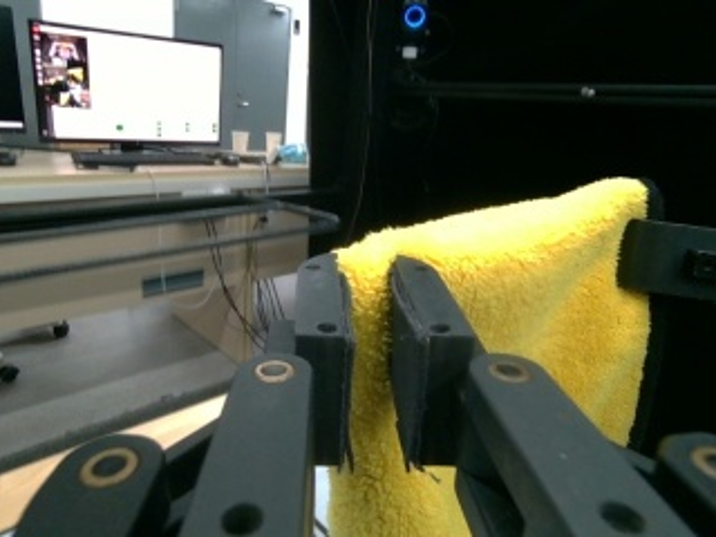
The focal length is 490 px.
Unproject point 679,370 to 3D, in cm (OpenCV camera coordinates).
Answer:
(70.6, 22.5, 113.5)

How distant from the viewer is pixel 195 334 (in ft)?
6.561

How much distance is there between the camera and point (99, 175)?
4.165 ft

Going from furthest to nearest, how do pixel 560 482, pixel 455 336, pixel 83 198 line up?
pixel 83 198 > pixel 455 336 > pixel 560 482

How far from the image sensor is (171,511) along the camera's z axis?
0.059 metres

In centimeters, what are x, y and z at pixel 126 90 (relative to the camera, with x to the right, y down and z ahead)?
(-77.5, -59.6, 155.5)

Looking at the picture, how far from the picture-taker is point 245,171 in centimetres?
159.4

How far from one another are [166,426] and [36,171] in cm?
103.2

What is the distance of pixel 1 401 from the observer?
142.1 centimetres

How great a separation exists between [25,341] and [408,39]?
1.769 meters

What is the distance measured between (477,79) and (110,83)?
114.9 cm

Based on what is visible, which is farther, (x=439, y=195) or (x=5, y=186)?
(x=439, y=195)

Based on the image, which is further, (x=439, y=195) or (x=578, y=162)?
(x=439, y=195)

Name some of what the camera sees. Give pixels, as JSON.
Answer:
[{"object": "dark rail", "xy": [95, 224]}]

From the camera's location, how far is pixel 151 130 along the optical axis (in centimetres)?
164.9

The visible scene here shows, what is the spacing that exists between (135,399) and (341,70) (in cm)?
121.4

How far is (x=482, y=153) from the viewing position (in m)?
1.415

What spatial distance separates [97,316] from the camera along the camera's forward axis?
2044 millimetres
